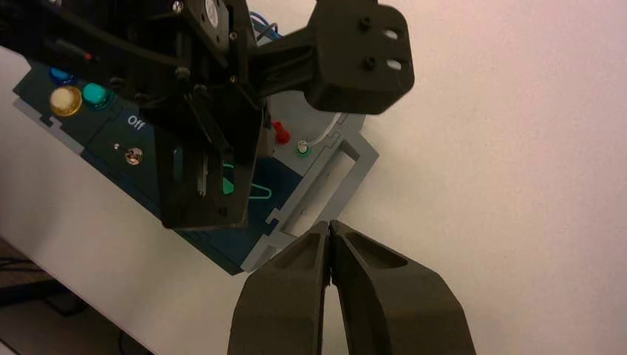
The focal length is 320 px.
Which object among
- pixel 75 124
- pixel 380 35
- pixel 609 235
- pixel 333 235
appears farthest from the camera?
pixel 609 235

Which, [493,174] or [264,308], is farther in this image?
[493,174]

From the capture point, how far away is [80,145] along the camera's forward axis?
314 mm

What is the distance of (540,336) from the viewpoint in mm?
335

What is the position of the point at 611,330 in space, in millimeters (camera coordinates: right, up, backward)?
(321, -160, -332)

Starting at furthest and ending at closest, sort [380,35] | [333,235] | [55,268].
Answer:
[55,268] > [380,35] > [333,235]

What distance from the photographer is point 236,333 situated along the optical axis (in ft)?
0.23

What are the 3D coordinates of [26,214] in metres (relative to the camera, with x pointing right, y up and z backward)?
(-0.359, -0.046, -0.396)

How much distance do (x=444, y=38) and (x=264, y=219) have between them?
1.083 feet

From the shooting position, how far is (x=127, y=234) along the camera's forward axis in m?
0.38

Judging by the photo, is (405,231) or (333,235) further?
(405,231)

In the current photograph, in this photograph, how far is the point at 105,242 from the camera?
38.3 cm

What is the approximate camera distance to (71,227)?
39.0 cm

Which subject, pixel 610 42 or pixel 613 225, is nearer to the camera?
pixel 613 225

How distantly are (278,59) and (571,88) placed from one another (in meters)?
0.42

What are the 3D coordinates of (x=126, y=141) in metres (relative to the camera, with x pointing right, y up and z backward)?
(-0.182, 0.037, -0.312)

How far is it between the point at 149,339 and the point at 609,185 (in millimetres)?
559

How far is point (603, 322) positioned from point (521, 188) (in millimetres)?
159

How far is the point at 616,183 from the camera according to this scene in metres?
0.36

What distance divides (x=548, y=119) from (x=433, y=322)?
1.373ft

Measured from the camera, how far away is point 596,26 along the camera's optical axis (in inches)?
15.60

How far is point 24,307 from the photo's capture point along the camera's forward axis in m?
0.53

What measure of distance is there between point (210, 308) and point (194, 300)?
0.068ft
